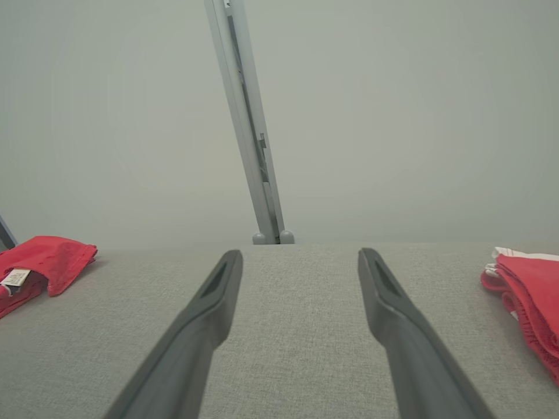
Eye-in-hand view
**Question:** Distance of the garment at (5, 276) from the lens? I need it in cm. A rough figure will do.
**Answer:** Its depth is about 41 cm.

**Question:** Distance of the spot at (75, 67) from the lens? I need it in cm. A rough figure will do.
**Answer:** Its depth is about 72 cm.

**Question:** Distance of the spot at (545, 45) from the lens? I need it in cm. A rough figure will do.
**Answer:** Its depth is about 47 cm.

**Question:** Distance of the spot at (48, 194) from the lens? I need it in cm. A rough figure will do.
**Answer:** Its depth is about 93 cm.

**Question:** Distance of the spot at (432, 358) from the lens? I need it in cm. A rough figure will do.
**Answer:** Its depth is about 6 cm.

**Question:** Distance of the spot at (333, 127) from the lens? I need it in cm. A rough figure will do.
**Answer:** Its depth is about 63 cm.

